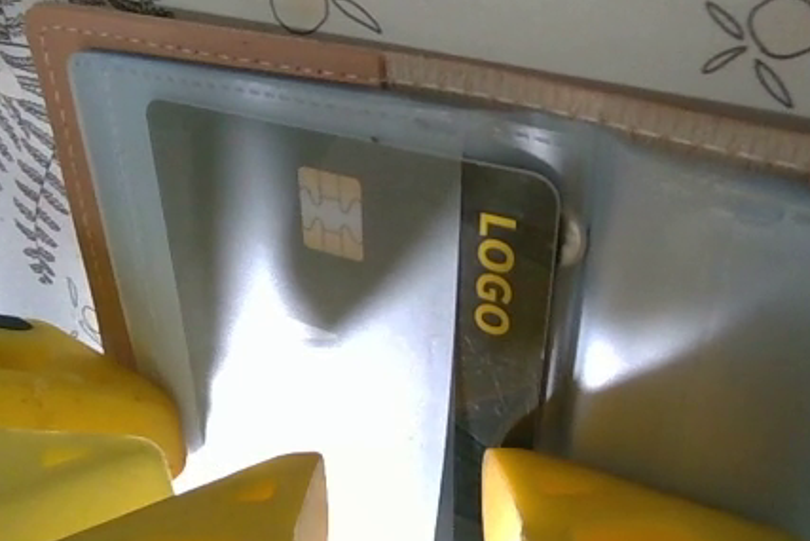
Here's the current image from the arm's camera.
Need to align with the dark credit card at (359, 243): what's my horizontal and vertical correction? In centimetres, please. left 0.6, then up 2.9
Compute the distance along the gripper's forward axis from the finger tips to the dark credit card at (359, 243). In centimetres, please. 1.1
